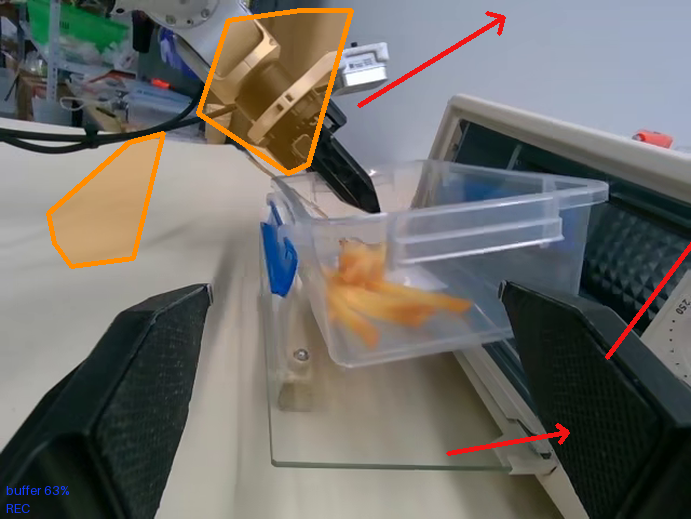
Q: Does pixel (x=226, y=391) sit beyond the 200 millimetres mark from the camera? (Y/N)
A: Y
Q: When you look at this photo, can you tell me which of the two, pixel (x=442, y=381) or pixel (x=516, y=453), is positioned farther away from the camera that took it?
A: Pixel (x=442, y=381)
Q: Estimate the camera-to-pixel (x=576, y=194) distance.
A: 195 millimetres
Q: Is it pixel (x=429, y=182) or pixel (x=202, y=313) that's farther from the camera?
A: Pixel (x=429, y=182)
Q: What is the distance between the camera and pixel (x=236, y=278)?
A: 363 millimetres
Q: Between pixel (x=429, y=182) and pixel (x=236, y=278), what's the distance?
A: 189 millimetres
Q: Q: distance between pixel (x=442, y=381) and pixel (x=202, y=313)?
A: 245 millimetres
